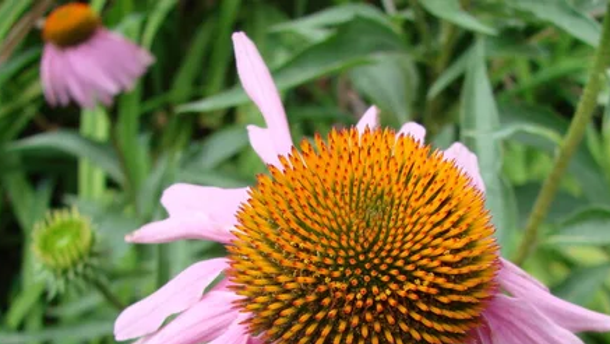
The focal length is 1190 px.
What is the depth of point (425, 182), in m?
0.178
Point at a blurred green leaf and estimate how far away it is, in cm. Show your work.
Position in the image: (316, 62)
Edge pixels: (182, 112), (391, 31)
Span in the image = √((391 − 182)² + (112 − 31)²) = 224 px
True span ≈ 4.7 cm
Depth = focal length × true span ÷ span in the image = 1190 × 4.7 ÷ 224 = 25.0 cm
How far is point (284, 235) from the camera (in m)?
0.179
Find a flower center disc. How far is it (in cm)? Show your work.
Position in the image: (363, 258)
Edge pixels: (229, 274), (494, 241)
Span in the image = √((494 − 229)² + (274 − 241)²) = 267 px
True span ≈ 4.0 cm
Depth = focal length × true span ÷ span in the image = 1190 × 4.0 ÷ 267 = 17.8 cm
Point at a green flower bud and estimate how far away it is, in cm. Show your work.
Position in the image: (64, 249)
Edge pixels: (63, 210), (64, 290)
Span in the image = √((64 − 63)² + (290 − 210)²) = 80 px
True span ≈ 1.7 cm
Depth = focal length × true span ÷ span in the image = 1190 × 1.7 ÷ 80 = 25.3 cm
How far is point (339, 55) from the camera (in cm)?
24.9
